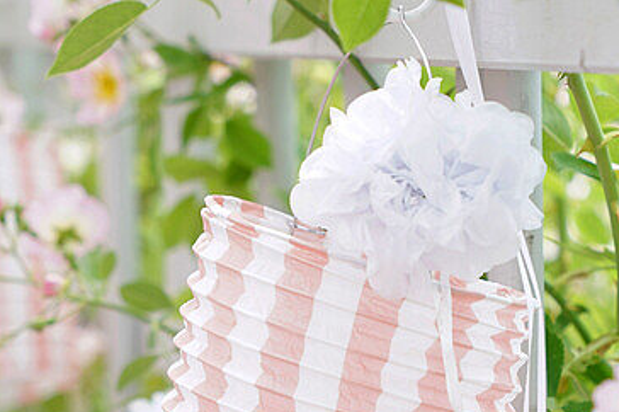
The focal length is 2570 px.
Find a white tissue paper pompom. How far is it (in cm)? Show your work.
Position in the image: (422, 183)
Opposite edges: (295, 186), (541, 176)
Apparent size = sqrt((541 - 295)^2 + (186 - 176)^2) = 246 px
True size ≈ 10.8 cm
Depth = focal length * true size / apparent size = 2570 * 10.8 / 246 = 112.8 cm
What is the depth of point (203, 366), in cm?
118.2
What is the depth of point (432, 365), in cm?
114.3
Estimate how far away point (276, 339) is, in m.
1.153
